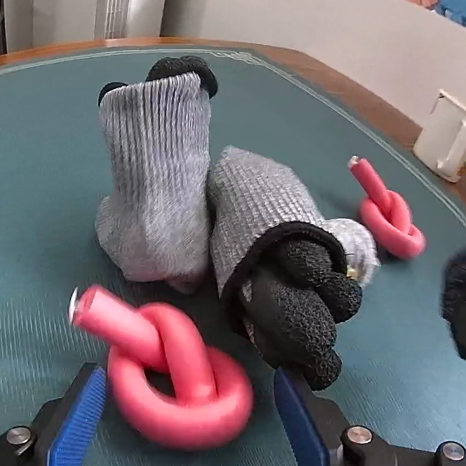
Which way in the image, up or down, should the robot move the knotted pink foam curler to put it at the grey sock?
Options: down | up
up
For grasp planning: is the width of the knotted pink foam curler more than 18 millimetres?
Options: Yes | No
Yes
